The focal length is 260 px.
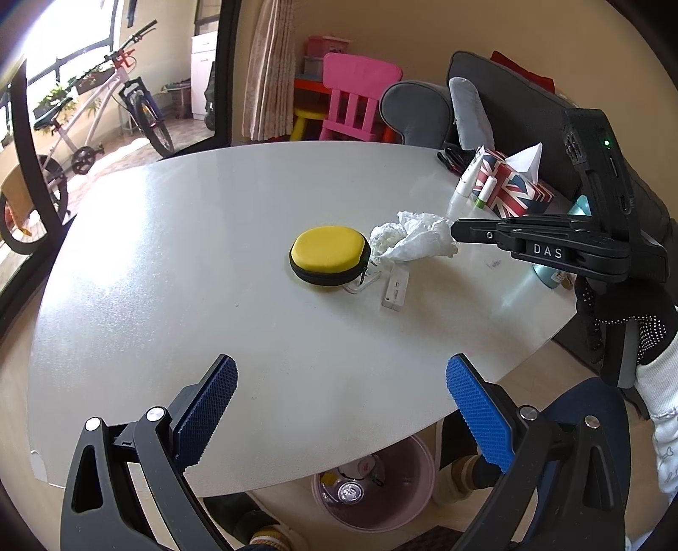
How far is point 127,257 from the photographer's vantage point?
9.25 inches

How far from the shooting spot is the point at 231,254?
265 mm

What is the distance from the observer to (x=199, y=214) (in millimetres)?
297

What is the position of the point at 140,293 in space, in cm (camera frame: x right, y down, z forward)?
(-21.1, 0.6, 21.2)

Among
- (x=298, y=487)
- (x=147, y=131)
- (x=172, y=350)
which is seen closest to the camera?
(x=172, y=350)

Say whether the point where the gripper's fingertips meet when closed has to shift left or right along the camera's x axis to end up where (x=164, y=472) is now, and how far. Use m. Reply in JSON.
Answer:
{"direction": "left", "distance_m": 0.045}

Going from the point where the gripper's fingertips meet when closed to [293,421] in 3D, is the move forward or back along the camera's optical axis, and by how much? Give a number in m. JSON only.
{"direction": "forward", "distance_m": 0.045}

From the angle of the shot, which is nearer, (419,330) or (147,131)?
(419,330)

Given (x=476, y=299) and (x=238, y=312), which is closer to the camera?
(x=238, y=312)

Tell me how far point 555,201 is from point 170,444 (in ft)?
3.971

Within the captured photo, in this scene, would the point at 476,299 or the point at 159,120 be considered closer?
the point at 476,299

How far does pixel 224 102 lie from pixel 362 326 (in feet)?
5.034

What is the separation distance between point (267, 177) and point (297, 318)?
260 millimetres

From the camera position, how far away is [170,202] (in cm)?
30.5

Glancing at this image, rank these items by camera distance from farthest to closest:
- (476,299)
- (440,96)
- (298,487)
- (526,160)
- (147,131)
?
(147,131), (440,96), (298,487), (526,160), (476,299)

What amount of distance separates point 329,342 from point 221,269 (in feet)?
0.440

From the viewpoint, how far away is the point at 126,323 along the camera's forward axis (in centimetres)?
18.9

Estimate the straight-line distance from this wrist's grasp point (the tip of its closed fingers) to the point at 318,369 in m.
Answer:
0.084

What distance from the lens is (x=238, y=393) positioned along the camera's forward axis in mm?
180

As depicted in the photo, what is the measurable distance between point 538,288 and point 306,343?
362 mm

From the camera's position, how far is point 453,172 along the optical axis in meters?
0.528

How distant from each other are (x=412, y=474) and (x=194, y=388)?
0.506m

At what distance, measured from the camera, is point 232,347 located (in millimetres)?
203

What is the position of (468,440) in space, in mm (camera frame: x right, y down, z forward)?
(326, 397, 536)

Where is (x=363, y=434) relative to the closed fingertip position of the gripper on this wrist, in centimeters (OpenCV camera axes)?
(1.6, 7.8, 4.7)

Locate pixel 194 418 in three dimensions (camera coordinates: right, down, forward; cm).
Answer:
(-5.0, 4.4, 7.0)

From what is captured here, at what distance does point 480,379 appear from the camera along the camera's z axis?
0.086m
